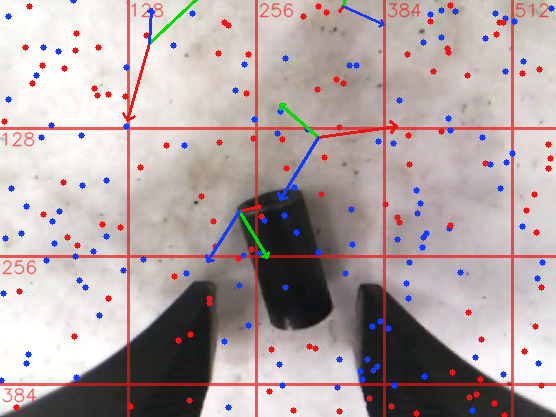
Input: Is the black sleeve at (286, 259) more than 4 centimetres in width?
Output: No
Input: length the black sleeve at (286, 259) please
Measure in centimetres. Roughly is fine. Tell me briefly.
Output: Looks like 4 centimetres.
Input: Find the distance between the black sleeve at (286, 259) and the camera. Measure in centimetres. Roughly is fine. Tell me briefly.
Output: About 11 centimetres.
